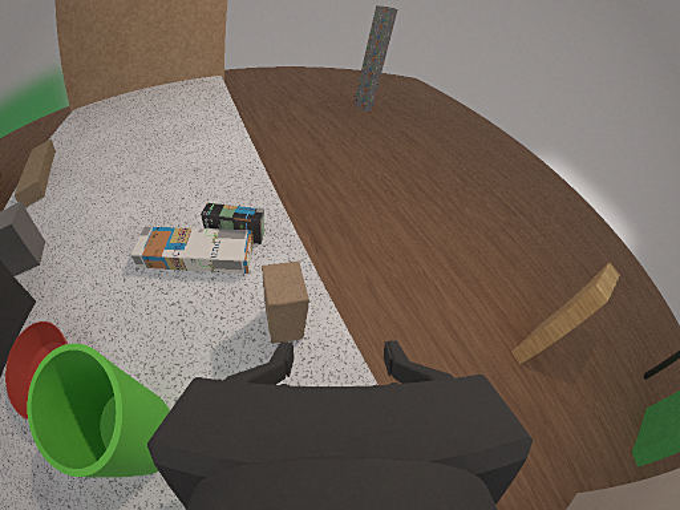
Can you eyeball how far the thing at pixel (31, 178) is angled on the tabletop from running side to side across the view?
49°

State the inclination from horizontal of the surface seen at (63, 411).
89°

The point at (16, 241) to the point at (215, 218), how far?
26.3 centimeters

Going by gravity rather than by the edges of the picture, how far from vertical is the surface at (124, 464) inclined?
1°

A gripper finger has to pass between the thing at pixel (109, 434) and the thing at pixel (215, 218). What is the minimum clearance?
16.8 centimeters

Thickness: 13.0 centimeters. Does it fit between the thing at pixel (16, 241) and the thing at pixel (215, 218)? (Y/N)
Y

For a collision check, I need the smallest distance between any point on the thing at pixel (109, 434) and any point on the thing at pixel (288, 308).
10.1 centimeters

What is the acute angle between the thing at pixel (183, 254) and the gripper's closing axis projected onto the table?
5°

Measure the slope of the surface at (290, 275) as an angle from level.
0°

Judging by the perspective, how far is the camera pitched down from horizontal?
48°

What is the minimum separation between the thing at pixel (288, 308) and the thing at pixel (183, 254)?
4.3 centimeters

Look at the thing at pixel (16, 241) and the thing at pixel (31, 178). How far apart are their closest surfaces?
12.0 centimeters

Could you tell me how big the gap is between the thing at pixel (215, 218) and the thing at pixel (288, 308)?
7.8 centimeters

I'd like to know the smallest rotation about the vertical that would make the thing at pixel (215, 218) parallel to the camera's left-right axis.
1°

